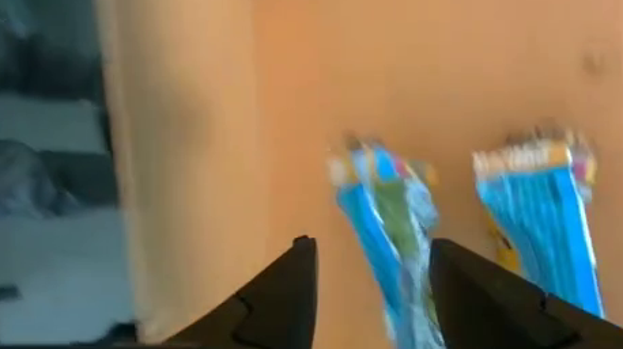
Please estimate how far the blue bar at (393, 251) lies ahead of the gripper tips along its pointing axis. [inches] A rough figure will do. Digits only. 1
